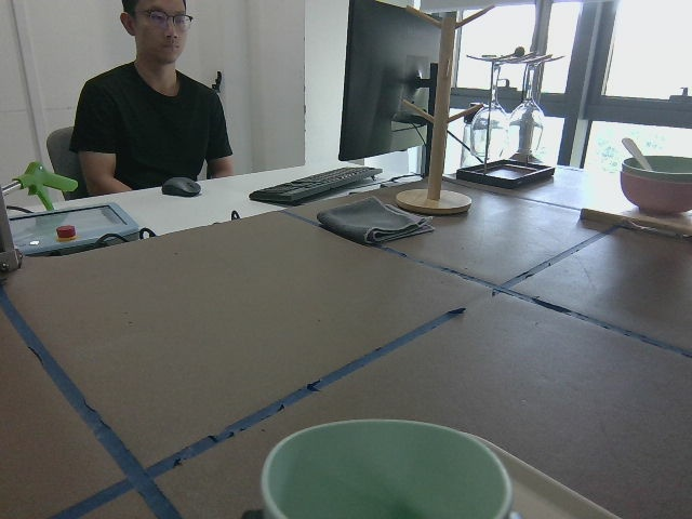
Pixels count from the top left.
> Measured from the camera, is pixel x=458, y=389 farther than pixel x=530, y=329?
nope
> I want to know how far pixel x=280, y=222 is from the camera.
0.765 m
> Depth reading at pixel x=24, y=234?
0.899 m
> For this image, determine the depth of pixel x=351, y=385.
0.374 m
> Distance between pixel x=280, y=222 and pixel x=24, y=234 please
0.496 m
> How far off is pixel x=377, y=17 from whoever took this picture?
1.018 m
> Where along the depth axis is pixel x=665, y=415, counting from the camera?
0.349 m
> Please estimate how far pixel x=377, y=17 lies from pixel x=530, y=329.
0.793 m
